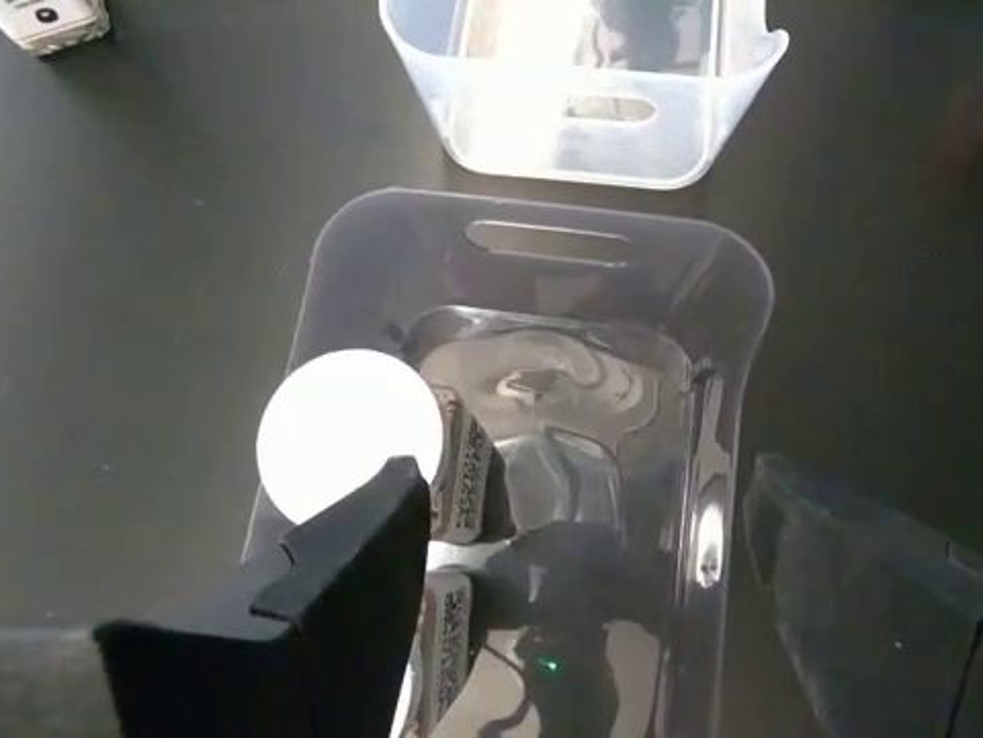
What is the distance that the fingertips are from the white-capped jar at pixel [349, 435] (millimeters)?
Answer:
74
